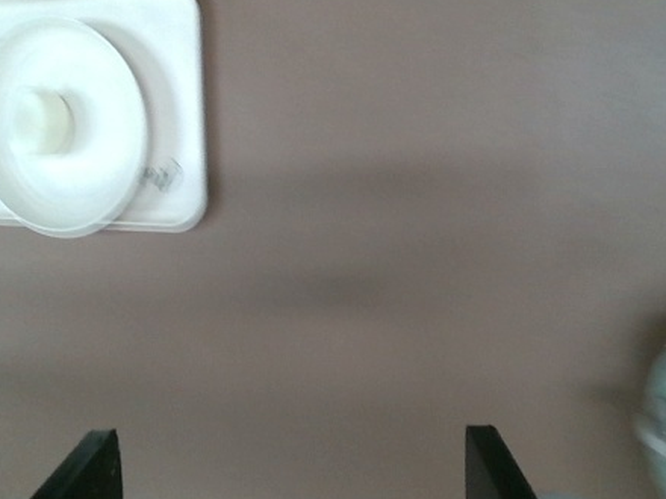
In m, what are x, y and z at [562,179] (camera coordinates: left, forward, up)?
(-0.169, 0.430, 0.052)

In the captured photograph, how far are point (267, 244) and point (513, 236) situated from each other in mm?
207

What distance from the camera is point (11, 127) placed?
1.882ft

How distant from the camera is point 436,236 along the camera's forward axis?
46.7 centimetres

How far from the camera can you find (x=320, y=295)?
50.7 cm

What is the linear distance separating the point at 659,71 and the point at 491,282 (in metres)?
0.191

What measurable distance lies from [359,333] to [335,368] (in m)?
0.040

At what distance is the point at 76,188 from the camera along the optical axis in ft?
1.839

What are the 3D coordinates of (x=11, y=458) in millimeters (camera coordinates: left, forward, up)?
(358, 655, -233)

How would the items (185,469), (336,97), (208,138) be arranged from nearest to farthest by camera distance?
1. (336,97)
2. (208,138)
3. (185,469)

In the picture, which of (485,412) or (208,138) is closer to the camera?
(485,412)

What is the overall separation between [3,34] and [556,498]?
0.653 meters

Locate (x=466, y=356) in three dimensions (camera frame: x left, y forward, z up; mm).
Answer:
(-108, 478, -86)

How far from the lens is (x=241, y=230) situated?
1.702 ft

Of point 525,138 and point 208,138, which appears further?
point 208,138

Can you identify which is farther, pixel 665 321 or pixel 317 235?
pixel 317 235

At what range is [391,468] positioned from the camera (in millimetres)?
517

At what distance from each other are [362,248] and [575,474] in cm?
24.6

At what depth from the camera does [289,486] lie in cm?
55.2

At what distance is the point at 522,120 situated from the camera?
43.1cm

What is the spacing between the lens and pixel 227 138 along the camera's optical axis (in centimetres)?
50.6

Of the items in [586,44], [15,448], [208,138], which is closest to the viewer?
[586,44]

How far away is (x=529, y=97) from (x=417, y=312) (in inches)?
7.44
